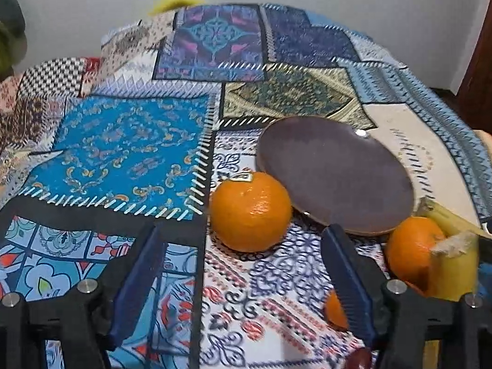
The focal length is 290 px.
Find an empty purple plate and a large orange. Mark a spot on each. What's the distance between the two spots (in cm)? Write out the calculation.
Empty purple plate: pixel (335, 177), depth ≈ 31.4 cm
Large orange: pixel (250, 211), depth ≈ 21.1 cm
Gap across the image ≈ 10.1 cm
Depth gap = 31.4 − 21.1 = 10.3 cm
Straight-line distance = √(gap across the image² + depth gap²) = √(10.1² + 10.3²) = 14.4 cm
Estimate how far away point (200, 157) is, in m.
0.309
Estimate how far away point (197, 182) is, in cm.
28.2
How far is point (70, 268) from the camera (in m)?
0.190
